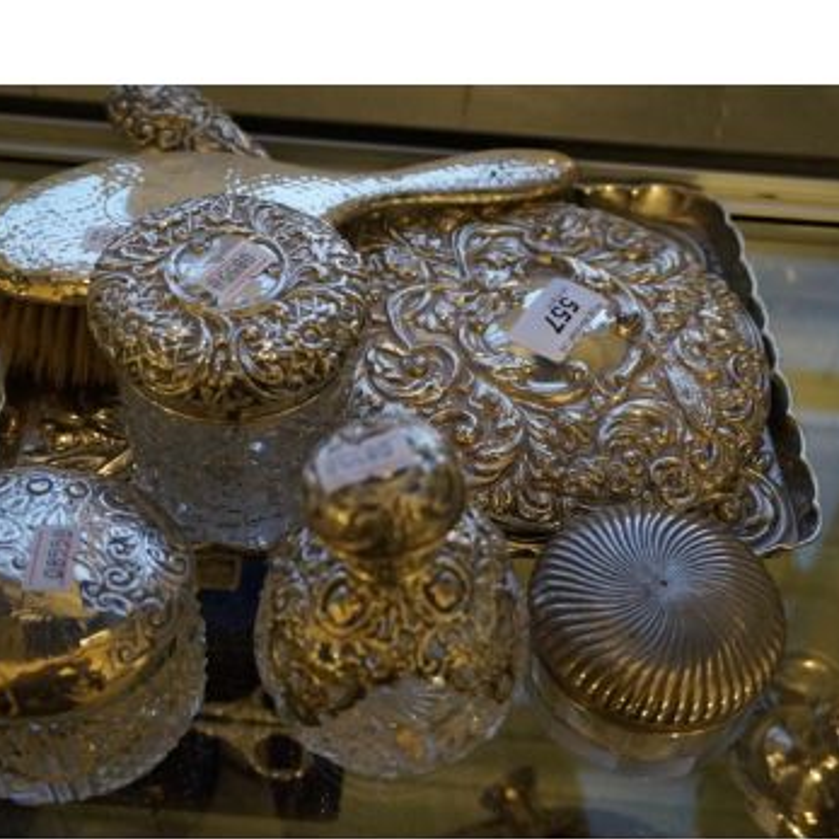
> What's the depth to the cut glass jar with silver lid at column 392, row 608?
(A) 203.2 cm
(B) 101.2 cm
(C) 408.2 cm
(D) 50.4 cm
(D) 50.4 cm
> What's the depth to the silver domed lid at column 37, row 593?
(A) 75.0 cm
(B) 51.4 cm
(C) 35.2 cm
(B) 51.4 cm
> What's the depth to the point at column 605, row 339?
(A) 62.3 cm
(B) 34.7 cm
(A) 62.3 cm
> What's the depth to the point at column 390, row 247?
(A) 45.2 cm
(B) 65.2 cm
(B) 65.2 cm
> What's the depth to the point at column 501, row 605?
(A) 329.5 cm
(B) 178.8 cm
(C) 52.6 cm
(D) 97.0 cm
(C) 52.6 cm
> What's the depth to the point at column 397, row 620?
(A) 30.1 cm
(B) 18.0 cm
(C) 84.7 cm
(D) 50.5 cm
(D) 50.5 cm
